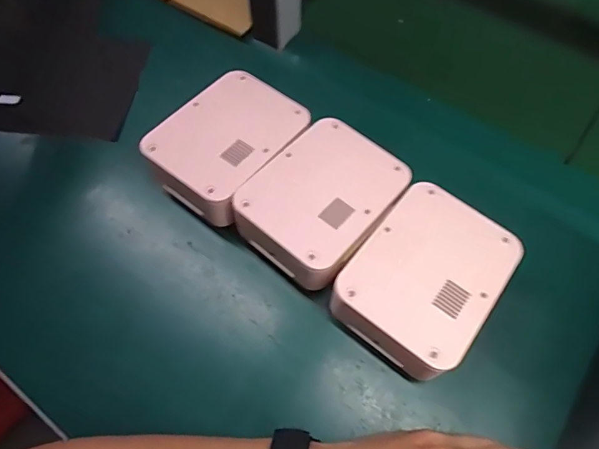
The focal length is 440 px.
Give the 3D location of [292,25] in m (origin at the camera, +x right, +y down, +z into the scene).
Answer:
(-0.007, -0.217, 0.476)

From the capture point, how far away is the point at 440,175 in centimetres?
44.4

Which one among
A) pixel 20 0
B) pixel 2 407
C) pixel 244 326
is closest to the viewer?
pixel 244 326

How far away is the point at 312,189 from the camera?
0.351 m

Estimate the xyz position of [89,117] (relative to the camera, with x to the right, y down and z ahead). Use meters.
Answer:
(-0.398, -0.204, 0.835)

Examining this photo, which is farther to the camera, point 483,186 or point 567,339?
point 483,186

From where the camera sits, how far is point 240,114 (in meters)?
0.390

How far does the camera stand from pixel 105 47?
0.804 m

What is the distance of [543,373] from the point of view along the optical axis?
0.359m

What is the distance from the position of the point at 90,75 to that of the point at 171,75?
1.358 feet

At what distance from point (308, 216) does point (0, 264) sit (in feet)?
1.667

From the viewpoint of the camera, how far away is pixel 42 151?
0.493 metres

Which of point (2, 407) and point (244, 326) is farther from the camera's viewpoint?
point (2, 407)

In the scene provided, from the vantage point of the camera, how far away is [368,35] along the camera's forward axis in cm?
51.6

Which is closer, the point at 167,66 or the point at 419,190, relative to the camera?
the point at 419,190

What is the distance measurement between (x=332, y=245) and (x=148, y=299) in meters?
0.173

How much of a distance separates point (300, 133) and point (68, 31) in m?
0.555

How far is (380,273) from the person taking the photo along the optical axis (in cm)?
32.0

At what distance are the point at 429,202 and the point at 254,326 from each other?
0.573 ft

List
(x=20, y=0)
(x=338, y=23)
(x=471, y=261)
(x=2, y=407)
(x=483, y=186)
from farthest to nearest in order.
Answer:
(x=2, y=407) → (x=20, y=0) → (x=338, y=23) → (x=483, y=186) → (x=471, y=261)

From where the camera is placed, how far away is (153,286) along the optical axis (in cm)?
38.2

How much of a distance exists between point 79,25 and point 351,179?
632 millimetres

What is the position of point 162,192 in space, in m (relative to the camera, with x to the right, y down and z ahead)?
(-0.128, -0.031, 0.413)
